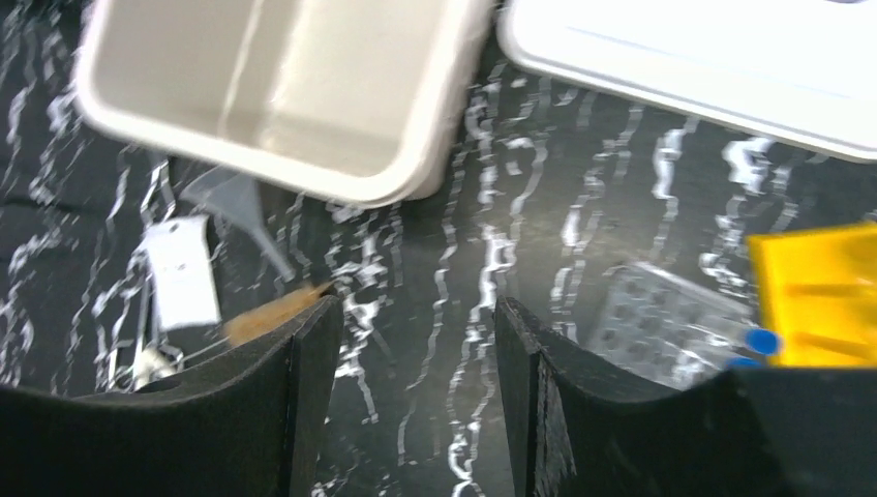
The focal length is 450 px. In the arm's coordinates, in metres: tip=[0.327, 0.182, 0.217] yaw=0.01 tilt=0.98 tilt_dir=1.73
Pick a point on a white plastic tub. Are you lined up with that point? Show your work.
White plastic tub: pixel (302, 92)
Spot straight below the gripper: (484, 297)
Gap right in the picture ≈ -0.152 m
Gap up in the picture ≈ 0.176 m
Picture right, in the arm's axes = (cos(yaw), sin(yaw)) = (cos(0.01), sin(0.01)) = (1.000, 0.010)
Picture up, in the arm's axes = (-sin(yaw), cos(yaw)) = (-0.010, 1.000)
Move = gap right * picture right + gap up * picture up = -0.152 * (1.000, 0.010) + 0.176 * (-0.010, 1.000) = (-0.154, 0.174) m
New position = tip + move = (0.327, 0.182) + (-0.154, 0.174) = (0.173, 0.356) m
Distance to move = sqrt((-0.154)^2 + 0.174^2) = 0.232 m
Lined up (within 0.02 m)? 0.232 >= 0.02, so no
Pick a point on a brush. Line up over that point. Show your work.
Brush: pixel (260, 320)
Spot straight below the gripper: (484, 297)
Gap right in the picture ≈ -0.179 m
Gap up in the picture ≈ -0.017 m
Picture right, in the arm's axes = (cos(yaw), sin(yaw)) = (cos(0.01), sin(0.01)) = (1.000, 0.010)
Picture up, in the arm's axes = (-sin(yaw), cos(yaw)) = (-0.010, 1.000)
Move = gap right * picture right + gap up * picture up = -0.179 * (1.000, 0.010) + (-0.017) * (-0.010, 1.000) = (-0.179, -0.019) m
New position = tip + move = (0.327, 0.182) + (-0.179, -0.019) = (0.148, 0.163) m
Distance to move = sqrt((-0.179)^2 + (-0.019)^2) = 0.180 m
Lined up already (within 0.02 m)? 0.180 >= 0.02, so no
